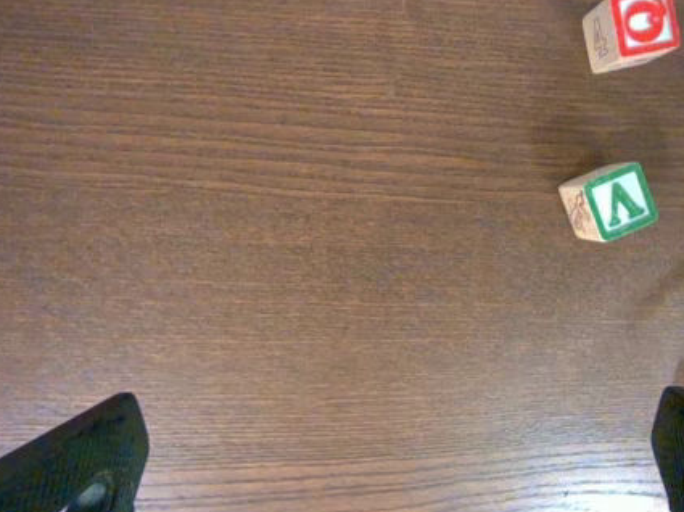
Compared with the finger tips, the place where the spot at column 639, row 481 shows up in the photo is lower.
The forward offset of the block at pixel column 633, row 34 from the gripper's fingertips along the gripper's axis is 7.3 inches.
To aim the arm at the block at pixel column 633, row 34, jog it 4.2 inches right and 2.0 inches up.
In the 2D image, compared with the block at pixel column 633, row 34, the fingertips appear lower.
